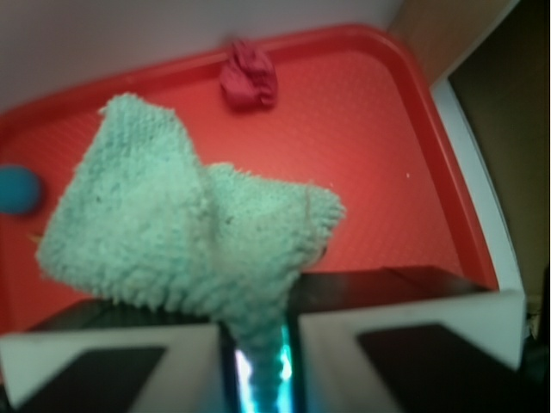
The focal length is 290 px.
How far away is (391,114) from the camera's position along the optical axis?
254mm

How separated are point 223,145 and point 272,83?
0.06 m

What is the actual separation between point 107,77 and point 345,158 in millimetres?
220

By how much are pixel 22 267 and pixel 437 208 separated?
36.0 cm

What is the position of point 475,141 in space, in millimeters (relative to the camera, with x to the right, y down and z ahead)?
(202, -65, 255)

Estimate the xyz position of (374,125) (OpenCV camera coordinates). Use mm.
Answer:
(101, -77, 251)

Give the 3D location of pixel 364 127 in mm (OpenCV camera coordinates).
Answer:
(92, -74, 250)

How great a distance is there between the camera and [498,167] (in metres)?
0.24

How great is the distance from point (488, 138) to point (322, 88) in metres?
0.16

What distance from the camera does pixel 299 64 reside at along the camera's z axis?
0.843ft

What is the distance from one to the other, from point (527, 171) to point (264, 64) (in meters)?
0.23

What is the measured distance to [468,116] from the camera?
0.26 m

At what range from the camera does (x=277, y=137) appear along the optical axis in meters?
0.25

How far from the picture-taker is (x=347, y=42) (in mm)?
253

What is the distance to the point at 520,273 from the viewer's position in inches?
9.47

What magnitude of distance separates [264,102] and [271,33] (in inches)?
2.58

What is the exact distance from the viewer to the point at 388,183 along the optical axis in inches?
9.59

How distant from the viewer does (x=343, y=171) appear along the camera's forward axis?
0.798ft
